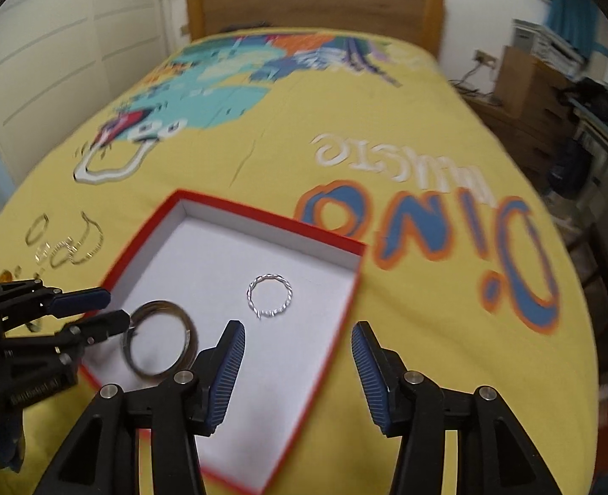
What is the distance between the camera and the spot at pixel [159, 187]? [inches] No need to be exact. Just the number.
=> 12
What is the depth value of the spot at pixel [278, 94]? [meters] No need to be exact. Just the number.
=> 0.54
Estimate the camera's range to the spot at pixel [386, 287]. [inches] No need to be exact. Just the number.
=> 9
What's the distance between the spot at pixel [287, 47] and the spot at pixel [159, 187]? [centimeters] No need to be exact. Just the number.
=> 102
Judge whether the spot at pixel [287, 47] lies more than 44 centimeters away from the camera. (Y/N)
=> Y
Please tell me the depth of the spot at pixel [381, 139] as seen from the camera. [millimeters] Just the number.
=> 403
